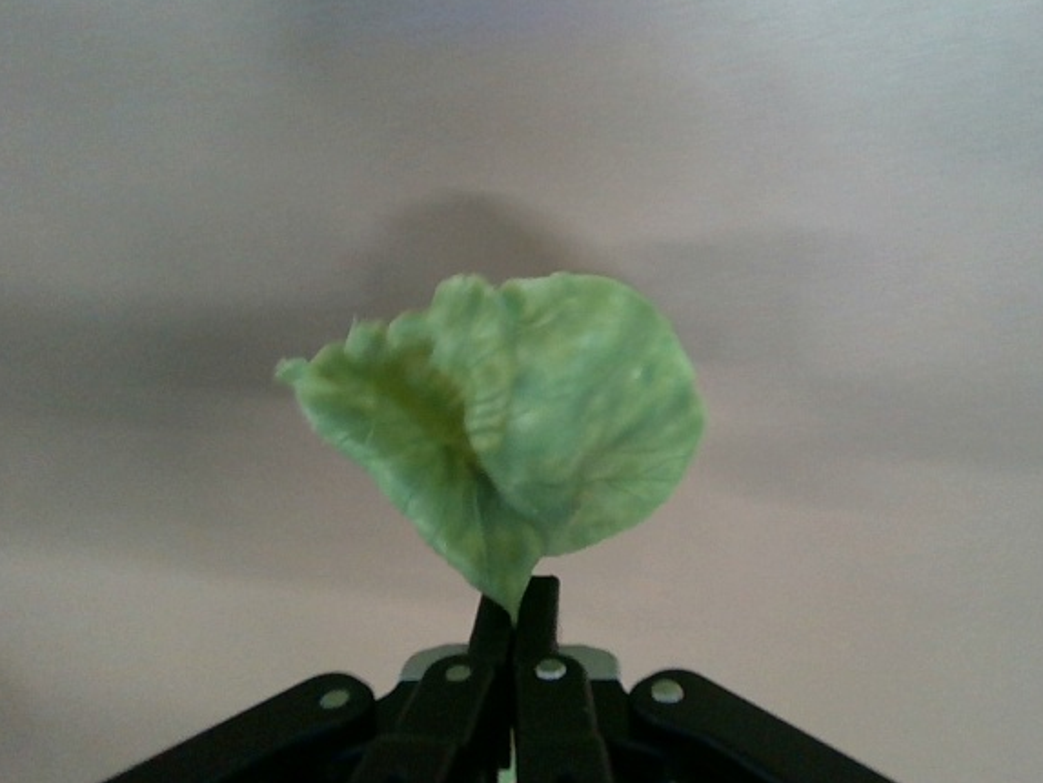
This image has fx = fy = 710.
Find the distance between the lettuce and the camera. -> 14.8 centimeters.
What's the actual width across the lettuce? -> 7.0 centimeters.
